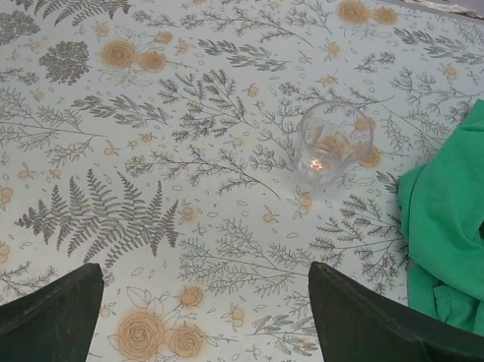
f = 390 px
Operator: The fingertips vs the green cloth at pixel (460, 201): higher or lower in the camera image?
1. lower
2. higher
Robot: 1
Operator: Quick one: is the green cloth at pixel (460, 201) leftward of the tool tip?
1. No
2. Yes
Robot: 1
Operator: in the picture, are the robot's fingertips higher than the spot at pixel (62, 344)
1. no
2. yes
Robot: 2
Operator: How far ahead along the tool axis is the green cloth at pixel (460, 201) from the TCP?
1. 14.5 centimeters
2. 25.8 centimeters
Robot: 1
